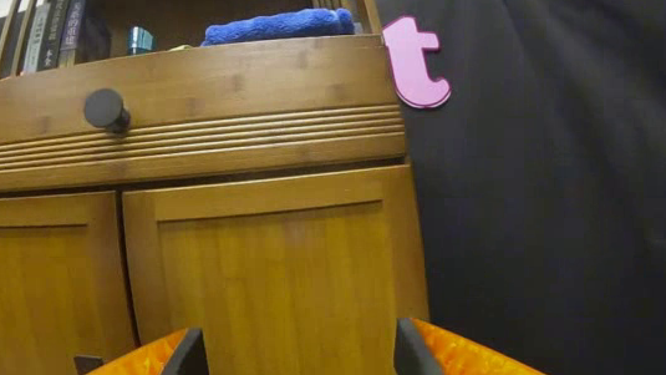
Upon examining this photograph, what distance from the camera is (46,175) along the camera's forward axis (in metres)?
0.313

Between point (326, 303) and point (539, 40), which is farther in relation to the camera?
point (539, 40)

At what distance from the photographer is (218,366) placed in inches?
12.75

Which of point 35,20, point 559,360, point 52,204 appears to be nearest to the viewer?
point 52,204

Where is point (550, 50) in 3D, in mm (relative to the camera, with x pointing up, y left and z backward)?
(442, -668, -998)

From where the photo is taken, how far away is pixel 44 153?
0.315 metres

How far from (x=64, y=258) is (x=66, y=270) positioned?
0.045ft

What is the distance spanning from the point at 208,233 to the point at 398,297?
182mm

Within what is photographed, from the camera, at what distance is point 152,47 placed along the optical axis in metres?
0.591

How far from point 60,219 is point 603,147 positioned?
3.637 feet

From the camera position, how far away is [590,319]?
0.840 m

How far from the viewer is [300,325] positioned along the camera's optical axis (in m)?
0.337

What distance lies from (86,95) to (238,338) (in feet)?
1.001

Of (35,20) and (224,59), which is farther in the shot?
(35,20)

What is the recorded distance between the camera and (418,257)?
35.2cm

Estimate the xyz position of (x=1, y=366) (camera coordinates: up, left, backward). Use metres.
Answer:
(-0.242, 0.354, -0.281)

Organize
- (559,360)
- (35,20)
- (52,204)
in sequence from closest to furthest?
(52,204) < (35,20) < (559,360)

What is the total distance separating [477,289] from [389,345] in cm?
75.7

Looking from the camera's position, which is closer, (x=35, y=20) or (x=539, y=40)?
(x=35, y=20)

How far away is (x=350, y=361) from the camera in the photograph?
13.38 inches

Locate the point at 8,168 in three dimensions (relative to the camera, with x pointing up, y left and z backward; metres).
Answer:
(0.014, 0.330, -0.307)

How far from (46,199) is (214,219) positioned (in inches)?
6.73

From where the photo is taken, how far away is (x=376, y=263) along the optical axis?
34.9 cm
